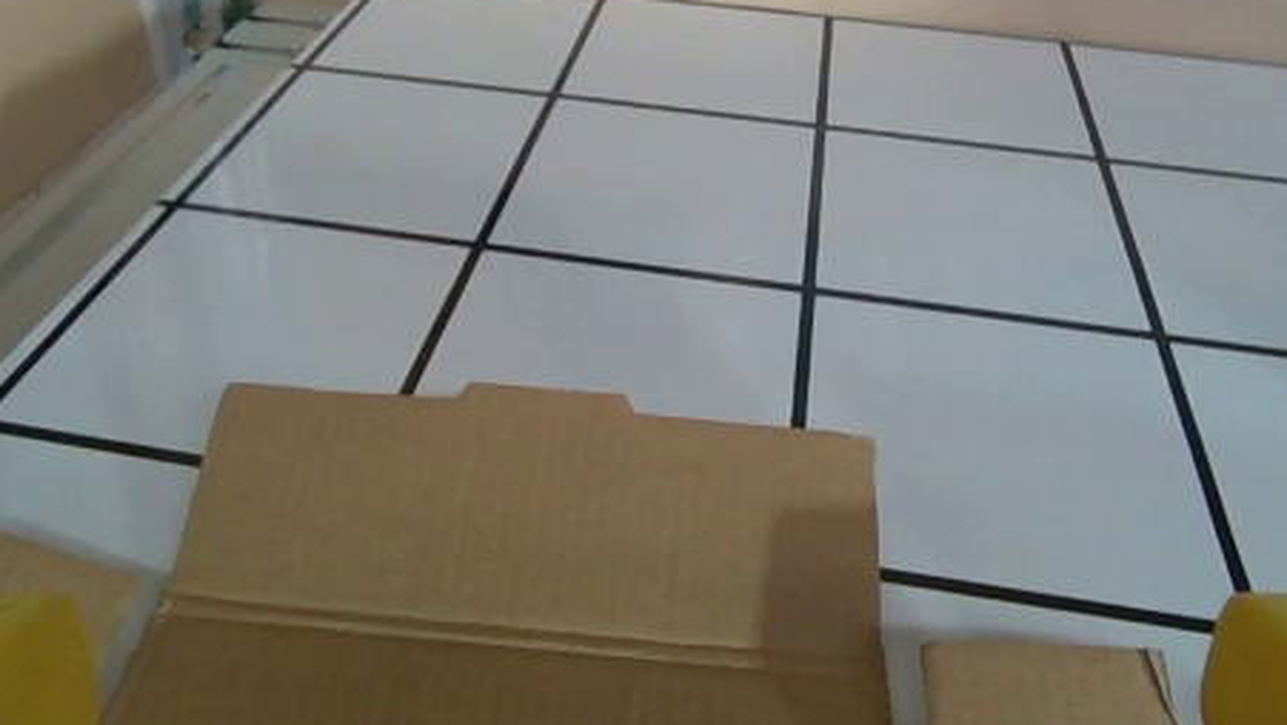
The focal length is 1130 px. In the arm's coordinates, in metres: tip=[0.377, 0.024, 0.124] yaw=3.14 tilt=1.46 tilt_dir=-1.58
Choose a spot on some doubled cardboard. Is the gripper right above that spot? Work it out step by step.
Doubled cardboard: pixel (492, 649)
Where the gripper would land: below the image
Gap right in the image ≈ -0.024 m
Gap up in the image ≈ 0.087 m
Image right, in the arm's axes = (cos(yaw), sin(yaw)) = (cos(3.14), sin(3.14)) = (-1.000, 0.002)
Image up, in the arm's axes = (-sin(yaw), cos(yaw)) = (-0.002, -1.000)
Move = gap right × image right + gap up × image up = -0.024 × (-1.000, 0.002) + 0.087 × (-0.002, -1.000) = (0.024, -0.087) m
Target = tip + move = (0.377, 0.024) + (0.024, -0.087) = (0.401, -0.063) m
Length of the move = √(0.024² + (-0.087)²) = 0.090 m
Lined up (within 0.02 m)? 0.090 ≥ 0.02, so no
